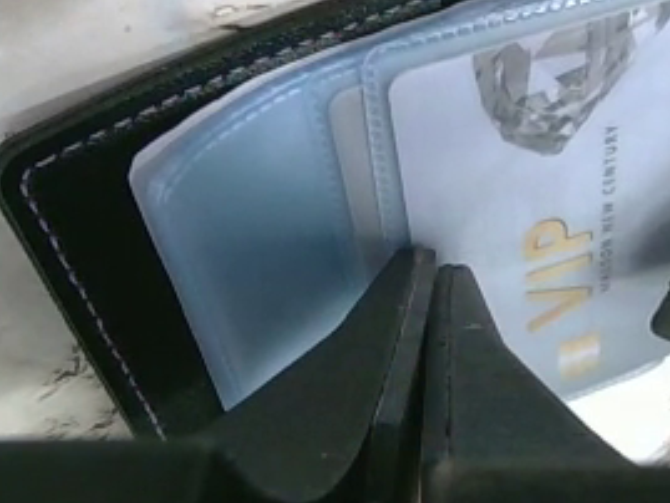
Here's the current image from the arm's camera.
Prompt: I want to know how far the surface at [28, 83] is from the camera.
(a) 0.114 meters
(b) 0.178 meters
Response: (a)

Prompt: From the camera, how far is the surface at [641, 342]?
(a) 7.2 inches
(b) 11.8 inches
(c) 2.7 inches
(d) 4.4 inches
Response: (a)

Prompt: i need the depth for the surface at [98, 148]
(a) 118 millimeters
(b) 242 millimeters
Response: (a)

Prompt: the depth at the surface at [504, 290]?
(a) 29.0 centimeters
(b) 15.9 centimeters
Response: (b)

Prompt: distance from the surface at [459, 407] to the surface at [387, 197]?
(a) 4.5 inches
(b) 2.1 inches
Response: (b)

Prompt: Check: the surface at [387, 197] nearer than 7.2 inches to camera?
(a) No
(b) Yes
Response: (b)

